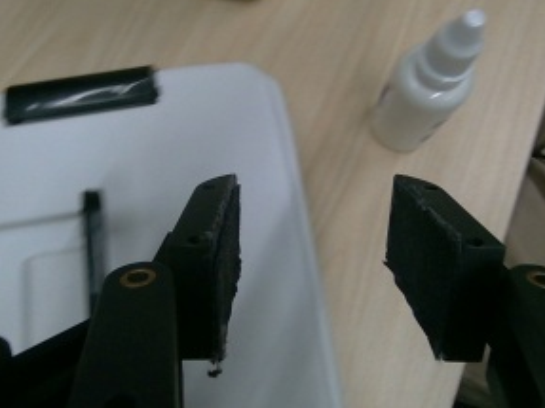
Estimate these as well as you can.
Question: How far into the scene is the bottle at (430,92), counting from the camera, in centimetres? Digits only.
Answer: 15.5

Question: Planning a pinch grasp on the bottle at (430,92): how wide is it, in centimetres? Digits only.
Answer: 2.7

